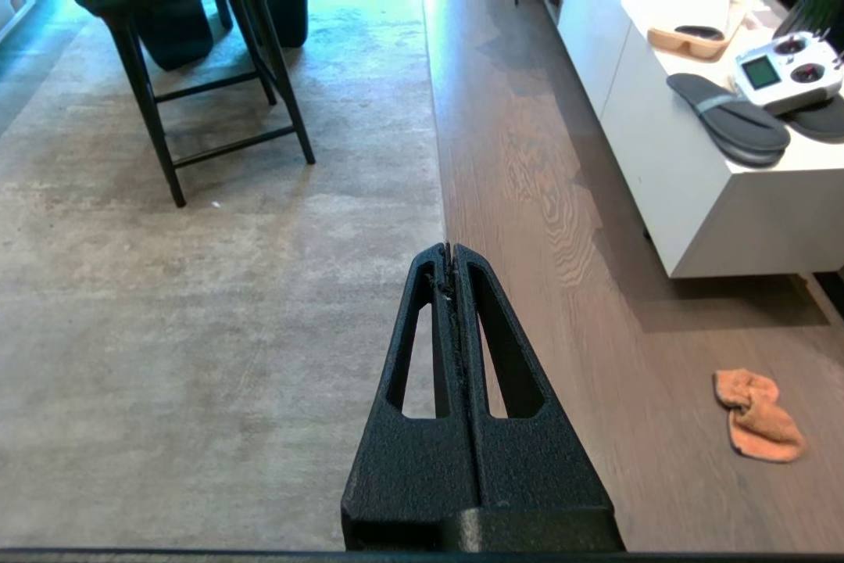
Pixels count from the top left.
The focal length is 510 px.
| the cloth est. width | 10.6 cm |
| the cloth z-depth | 98.3 cm |
